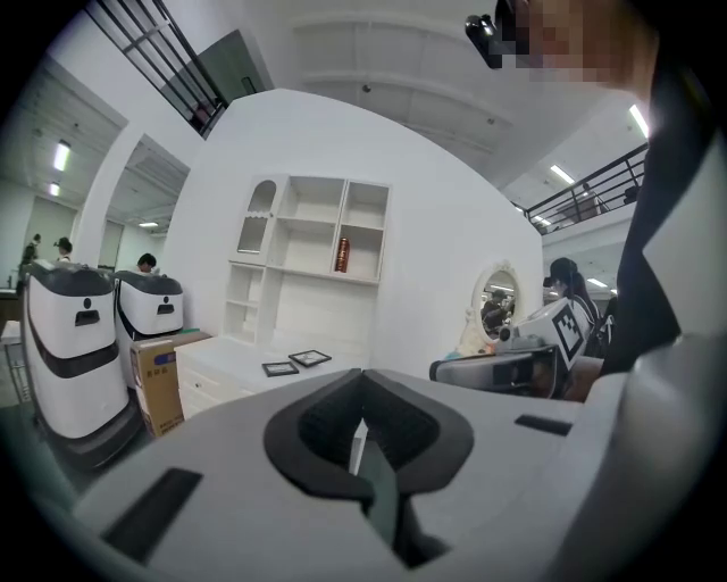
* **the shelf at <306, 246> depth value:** 1.2 m
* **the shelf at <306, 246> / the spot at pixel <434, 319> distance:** 1.1 m
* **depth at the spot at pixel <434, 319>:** 1.2 m
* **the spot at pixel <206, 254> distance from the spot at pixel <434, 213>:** 2.0 m
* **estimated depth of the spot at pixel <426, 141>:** 1.4 m
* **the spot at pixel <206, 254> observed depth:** 1.2 m
